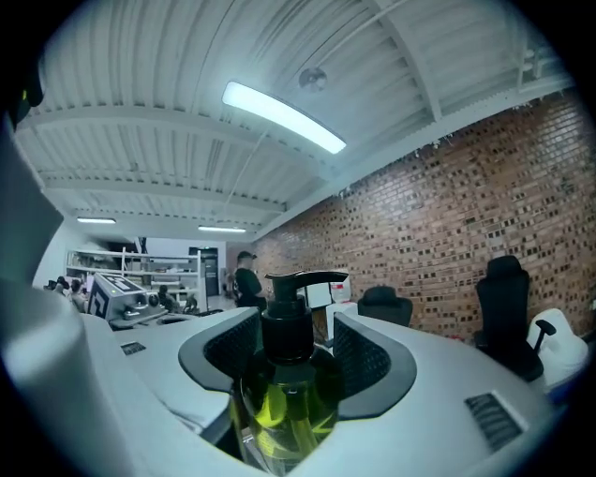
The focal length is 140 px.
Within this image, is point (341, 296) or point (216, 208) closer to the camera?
point (341, 296)

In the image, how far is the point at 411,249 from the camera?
1926 mm

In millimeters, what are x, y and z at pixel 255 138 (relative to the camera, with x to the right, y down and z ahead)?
(-714, -1738, 2082)

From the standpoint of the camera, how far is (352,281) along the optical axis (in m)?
2.76

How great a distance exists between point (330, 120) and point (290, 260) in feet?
12.97

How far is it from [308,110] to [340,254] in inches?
111.39

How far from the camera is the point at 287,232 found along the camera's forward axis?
4.98 m

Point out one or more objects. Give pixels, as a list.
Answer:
- bottle (285,400)

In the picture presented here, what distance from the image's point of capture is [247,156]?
273.0cm

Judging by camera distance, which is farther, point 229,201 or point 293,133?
point 229,201

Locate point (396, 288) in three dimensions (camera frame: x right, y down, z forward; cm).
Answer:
(164.9, 81.8, 204.8)

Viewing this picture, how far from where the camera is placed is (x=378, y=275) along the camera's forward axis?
2.35 m

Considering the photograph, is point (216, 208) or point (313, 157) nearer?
point (313, 157)

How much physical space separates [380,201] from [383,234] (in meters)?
0.63

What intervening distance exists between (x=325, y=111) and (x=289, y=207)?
3365 mm

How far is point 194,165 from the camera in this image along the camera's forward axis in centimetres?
261.4

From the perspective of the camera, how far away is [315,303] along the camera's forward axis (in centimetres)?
294.1

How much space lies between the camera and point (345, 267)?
9.646 feet
